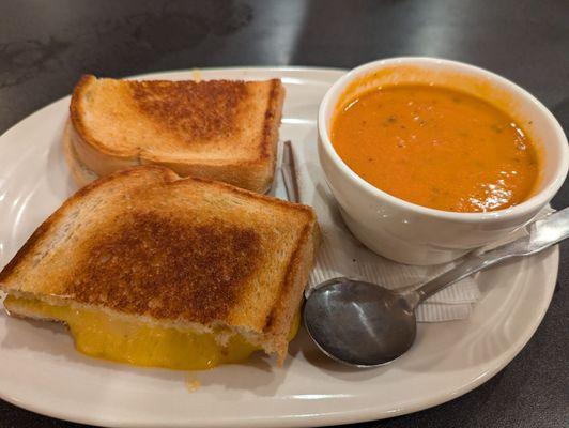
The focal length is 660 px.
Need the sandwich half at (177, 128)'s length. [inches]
Along its longest axis, the sandwich half at (177, 128) measures 4.1 in.
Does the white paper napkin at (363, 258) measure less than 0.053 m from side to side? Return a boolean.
False
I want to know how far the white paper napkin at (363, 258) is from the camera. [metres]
Relative to the camera, the white paper napkin at (363, 258) sits at a depth of 0.289 m.
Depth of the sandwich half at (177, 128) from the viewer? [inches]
The distance between the lens and the sandwich half at (177, 128) is 12.9 in.
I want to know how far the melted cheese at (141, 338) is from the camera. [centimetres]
Along the camera's viewing axis, the melted cheese at (141, 338) is 26.5 cm out.
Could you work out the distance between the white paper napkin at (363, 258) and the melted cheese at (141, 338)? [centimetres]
Taking depth into account, the white paper napkin at (363, 258) and the melted cheese at (141, 338) are 10.0 cm apart.
